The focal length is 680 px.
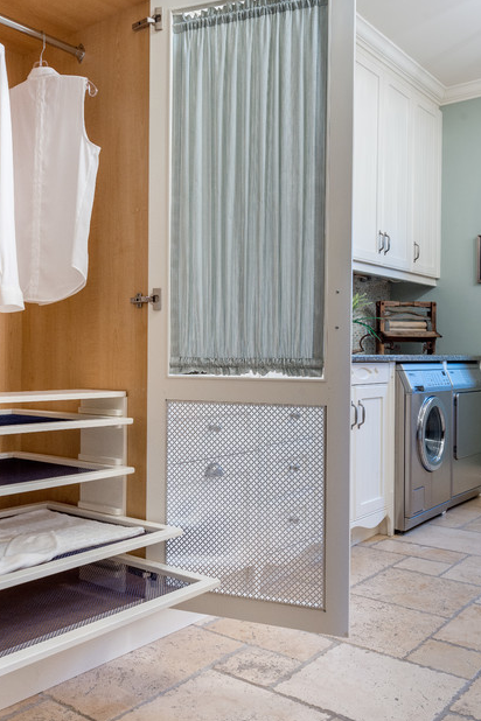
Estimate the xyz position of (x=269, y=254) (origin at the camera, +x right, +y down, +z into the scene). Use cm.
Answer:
(8, -30, 195)

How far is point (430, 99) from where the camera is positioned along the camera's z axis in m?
4.49

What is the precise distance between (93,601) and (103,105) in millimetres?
1571

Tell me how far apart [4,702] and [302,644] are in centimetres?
91

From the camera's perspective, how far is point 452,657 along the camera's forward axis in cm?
208

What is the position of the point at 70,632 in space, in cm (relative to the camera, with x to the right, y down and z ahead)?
(-39, 62, 153)

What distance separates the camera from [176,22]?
2061 mm

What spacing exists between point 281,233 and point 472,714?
4.46 ft

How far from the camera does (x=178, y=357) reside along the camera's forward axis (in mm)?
2071

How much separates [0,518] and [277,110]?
60.1 inches

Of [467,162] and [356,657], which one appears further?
[467,162]

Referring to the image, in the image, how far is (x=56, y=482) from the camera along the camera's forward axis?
6.01 feet

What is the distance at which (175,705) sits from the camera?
1744mm

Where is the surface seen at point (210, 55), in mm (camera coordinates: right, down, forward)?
(-91, -920, 2035)

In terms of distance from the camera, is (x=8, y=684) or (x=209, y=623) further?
(x=209, y=623)

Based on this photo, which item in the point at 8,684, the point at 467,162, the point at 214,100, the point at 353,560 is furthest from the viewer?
the point at 467,162

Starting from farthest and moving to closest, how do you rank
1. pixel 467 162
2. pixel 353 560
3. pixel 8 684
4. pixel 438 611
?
pixel 467 162 → pixel 353 560 → pixel 438 611 → pixel 8 684

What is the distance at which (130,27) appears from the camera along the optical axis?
2163mm

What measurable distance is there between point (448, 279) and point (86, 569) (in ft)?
11.1

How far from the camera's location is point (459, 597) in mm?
2590

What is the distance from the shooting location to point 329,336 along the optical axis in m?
1.87

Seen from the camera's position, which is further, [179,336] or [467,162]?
[467,162]

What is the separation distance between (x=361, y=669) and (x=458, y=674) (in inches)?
10.7
